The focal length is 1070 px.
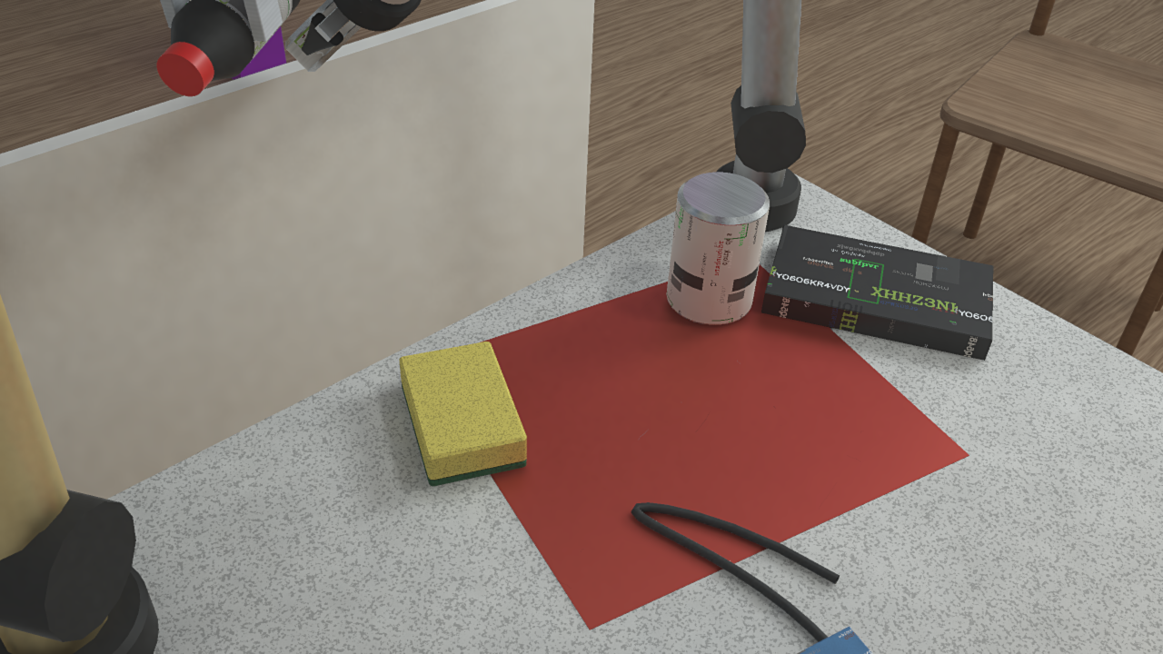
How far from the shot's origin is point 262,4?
65.6 cm

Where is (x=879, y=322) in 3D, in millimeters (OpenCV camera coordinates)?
(248, -4, 887)

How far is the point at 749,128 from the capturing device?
0.945 m

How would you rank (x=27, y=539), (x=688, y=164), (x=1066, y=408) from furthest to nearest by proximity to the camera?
(x=688, y=164)
(x=1066, y=408)
(x=27, y=539)

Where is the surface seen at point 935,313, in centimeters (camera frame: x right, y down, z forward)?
(29.4, -1.1, 88.9)

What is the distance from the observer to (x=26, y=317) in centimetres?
95.1

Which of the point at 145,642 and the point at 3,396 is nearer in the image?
the point at 3,396

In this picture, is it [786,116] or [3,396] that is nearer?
[3,396]

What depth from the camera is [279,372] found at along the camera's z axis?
1194mm

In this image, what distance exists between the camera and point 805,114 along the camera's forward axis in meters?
2.660

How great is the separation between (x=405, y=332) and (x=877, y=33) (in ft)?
7.216

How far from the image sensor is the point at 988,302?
2.961ft

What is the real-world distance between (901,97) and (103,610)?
252.5 centimetres

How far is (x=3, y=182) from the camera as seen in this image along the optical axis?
2.873 ft

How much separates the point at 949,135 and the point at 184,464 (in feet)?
4.612

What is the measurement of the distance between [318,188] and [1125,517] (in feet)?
2.591

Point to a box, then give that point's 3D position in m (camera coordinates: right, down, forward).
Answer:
[882,292], at (0.256, -0.030, 0.909)

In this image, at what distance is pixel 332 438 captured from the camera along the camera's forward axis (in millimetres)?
790

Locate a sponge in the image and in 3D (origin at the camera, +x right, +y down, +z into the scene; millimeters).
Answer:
[462, 413], at (-86, 62, 770)
